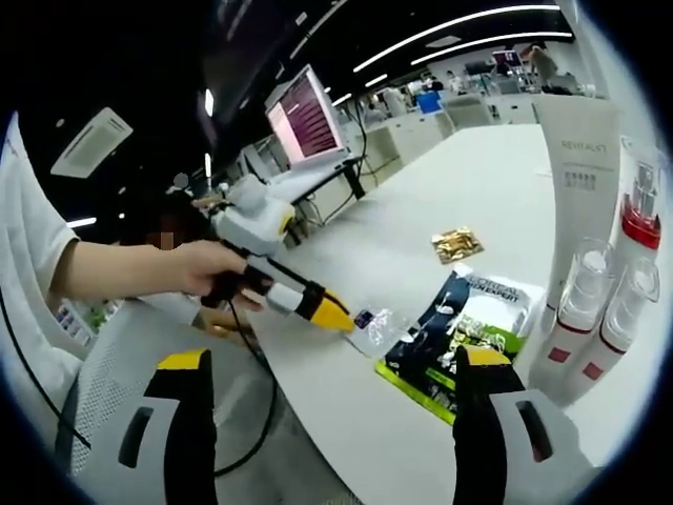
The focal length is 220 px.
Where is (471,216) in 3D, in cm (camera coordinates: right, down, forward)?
(23.1, -6.3, 31.7)

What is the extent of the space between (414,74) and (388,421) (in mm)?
5991

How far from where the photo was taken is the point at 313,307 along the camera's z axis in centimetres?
22.2

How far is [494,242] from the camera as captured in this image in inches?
9.67

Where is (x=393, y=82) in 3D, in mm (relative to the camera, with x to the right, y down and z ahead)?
(1436, -4028, 3962)

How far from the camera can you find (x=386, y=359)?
20.1 cm

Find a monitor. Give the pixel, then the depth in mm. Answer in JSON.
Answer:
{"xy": [307, 114], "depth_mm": 488}

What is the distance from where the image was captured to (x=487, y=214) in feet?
0.981

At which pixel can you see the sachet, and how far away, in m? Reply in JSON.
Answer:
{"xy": [372, 325], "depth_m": 0.248}

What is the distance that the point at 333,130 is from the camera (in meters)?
0.458

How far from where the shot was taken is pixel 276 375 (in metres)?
0.247

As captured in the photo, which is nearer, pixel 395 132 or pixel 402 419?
pixel 402 419

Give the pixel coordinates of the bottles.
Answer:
[589, 305]

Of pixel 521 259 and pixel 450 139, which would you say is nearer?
pixel 521 259

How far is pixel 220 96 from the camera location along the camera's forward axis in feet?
2.038

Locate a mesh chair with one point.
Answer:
[95, 411]

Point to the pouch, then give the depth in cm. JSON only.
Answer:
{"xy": [462, 322], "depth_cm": 18.6}

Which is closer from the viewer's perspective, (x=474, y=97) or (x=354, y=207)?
(x=354, y=207)

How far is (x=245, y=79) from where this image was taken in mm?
445

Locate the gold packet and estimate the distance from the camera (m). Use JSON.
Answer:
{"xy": [457, 243], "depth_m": 0.284}

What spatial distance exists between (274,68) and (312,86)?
0.124 metres

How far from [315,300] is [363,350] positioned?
0.077 metres

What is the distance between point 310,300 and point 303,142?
524 mm
